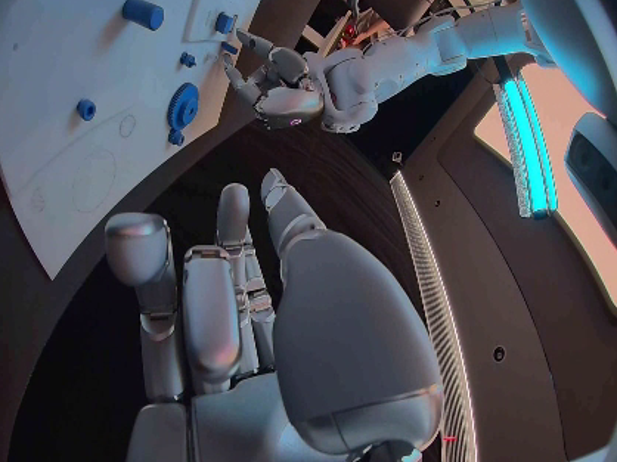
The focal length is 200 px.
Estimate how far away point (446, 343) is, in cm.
126.2
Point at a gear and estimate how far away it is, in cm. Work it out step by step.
Position in the image: (185, 105)
Edges: (172, 129), (194, 85)
Apparent size = √((194 - 172)² + (129 - 85)²) = 49 px
Physical size ≈ 6.1 cm
Distance = focal length · physical size / apparent size = 200 · 6.1 / 49 = 24.9 cm
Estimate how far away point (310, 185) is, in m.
1.388
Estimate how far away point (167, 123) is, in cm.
23.5
